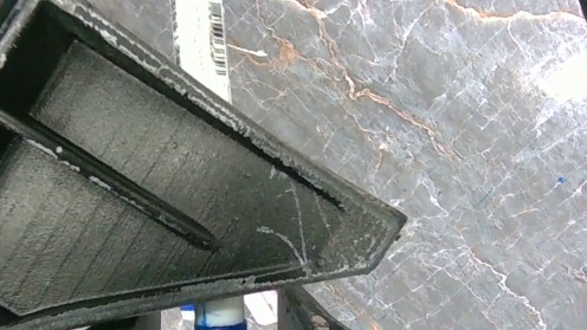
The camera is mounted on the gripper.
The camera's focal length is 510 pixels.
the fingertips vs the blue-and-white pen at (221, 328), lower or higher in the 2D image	higher
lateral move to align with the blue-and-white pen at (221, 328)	0.1 centimetres to the right
